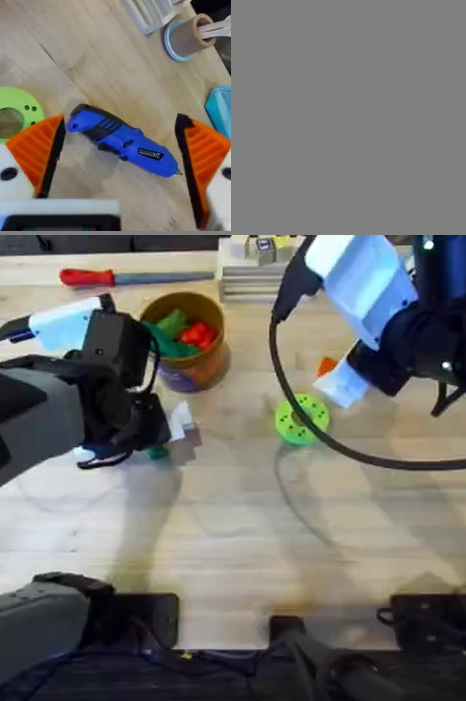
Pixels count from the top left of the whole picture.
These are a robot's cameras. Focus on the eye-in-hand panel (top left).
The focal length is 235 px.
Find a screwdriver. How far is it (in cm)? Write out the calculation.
Pixel: (122, 141)
Opposite edges: (117, 156), (133, 128)
Span in pixels = sqrt((133 - 117)^2 + (156 - 128)^2) = 32 px
Physical span ≈ 4.9 cm
Distance = focal length * physical span / span in pixels = 235 * 4.9 / 32 = 36.0 cm
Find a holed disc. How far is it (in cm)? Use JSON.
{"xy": [4, 116], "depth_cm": 28.8}
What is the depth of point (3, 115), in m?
0.29
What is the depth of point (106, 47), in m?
0.38
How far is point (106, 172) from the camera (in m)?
0.36
